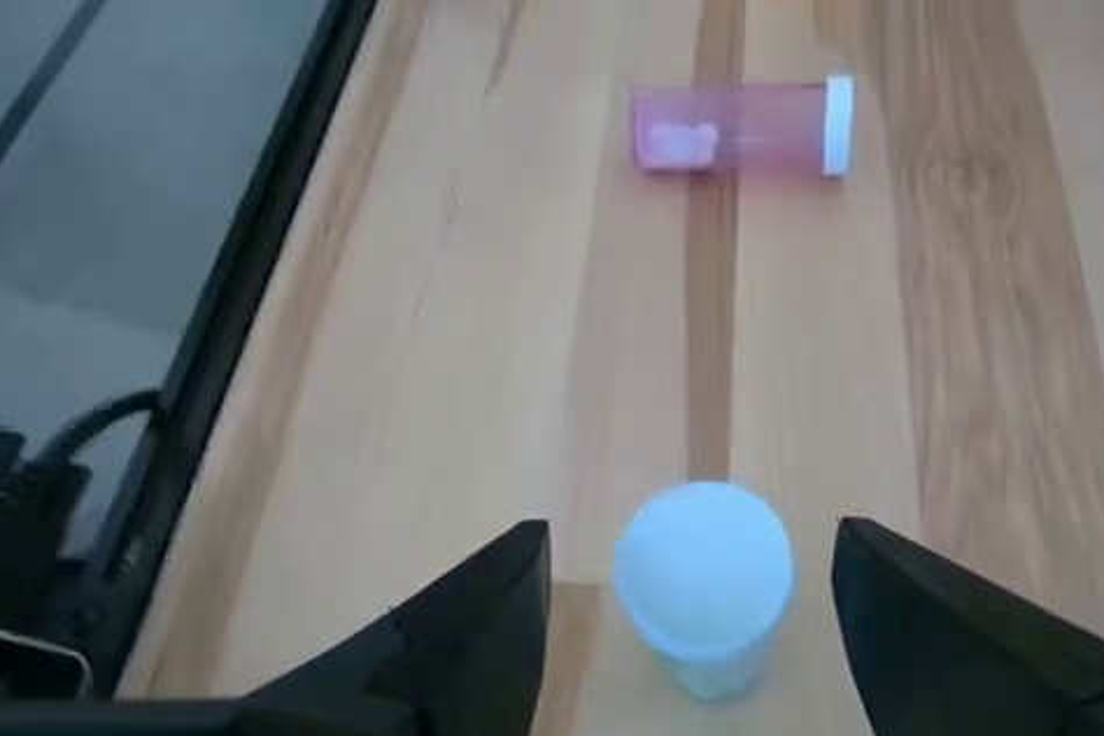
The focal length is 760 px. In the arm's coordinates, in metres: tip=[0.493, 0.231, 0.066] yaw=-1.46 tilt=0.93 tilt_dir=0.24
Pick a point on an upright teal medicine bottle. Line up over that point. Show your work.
Upright teal medicine bottle: at (702, 581)
Going straight down, the gripper lands at: (702, 569)
Offset right in the image ≈ 0.000 m
Offset up in the image ≈ -0.002 m
Image right, in the arm's axes = (cos(yaw), sin(yaw)) = (cos(-1.46), sin(-1.46)) = (0.111, -0.994)
Image up, in the arm's axes = (-sin(yaw), cos(yaw)) = (0.994, 0.111)
Move = offset right * image right + offset up * image up = 0.000 * (0.111, -0.994) + (-0.002) * (0.994, 0.111) = (-0.002, 0.000) m
Goal = tip + move = (0.493, 0.231) + (-0.002, 0.000) = (0.491, 0.231) m
Distance to move = sqrt((-0.002)^2 + 0.000^2) = 0.002 m
Lined up before the move (within 0.02 m)? 0.002 < 0.02, so yes
